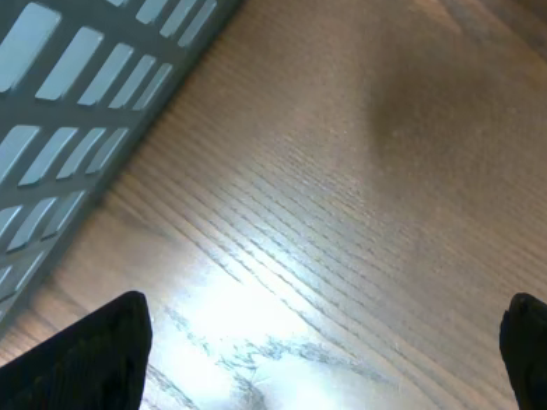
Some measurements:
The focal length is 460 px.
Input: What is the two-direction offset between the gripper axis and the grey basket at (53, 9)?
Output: Left: 7.0 cm / up: 5.5 cm.
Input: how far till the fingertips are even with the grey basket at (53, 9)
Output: 5.4 cm.
